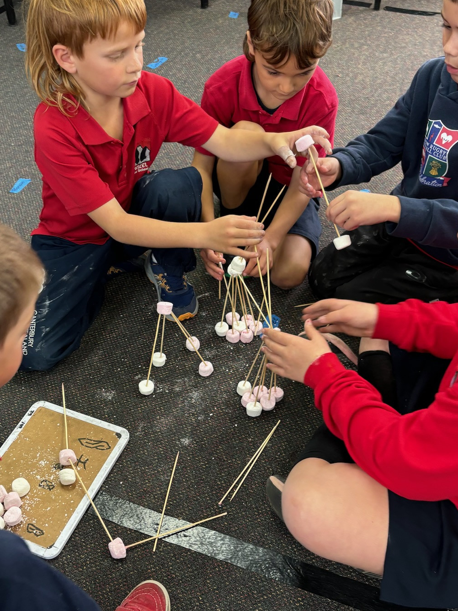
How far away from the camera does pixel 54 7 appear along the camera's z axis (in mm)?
1377

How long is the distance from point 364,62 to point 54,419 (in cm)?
221

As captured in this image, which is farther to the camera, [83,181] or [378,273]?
[378,273]

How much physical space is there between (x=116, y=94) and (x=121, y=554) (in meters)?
1.03

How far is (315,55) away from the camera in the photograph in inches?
63.3

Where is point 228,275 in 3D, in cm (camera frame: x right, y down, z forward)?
(0, -9, 187)

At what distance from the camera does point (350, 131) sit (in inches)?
97.0

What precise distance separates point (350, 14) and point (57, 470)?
284cm

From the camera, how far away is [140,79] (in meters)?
1.63

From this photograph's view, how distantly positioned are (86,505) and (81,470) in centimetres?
9

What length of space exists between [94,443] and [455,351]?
0.84 metres

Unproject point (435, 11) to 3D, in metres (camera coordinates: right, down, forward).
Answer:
(1.07, -1.51, 3.28)

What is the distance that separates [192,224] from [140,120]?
0.33 metres

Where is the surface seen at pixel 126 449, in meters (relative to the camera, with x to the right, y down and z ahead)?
(-0.24, 0.34, 1.48)

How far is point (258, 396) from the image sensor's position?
155cm

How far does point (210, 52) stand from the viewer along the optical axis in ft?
9.64

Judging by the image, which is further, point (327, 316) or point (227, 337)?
point (227, 337)

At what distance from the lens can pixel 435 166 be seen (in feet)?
5.39

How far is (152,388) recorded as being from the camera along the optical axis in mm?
1599

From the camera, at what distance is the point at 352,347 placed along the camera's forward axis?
5.69 feet

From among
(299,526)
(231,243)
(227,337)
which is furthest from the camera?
(227,337)

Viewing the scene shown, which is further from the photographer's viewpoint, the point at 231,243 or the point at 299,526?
the point at 231,243

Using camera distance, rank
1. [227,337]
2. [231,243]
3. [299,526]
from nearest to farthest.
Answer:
[299,526] → [231,243] → [227,337]
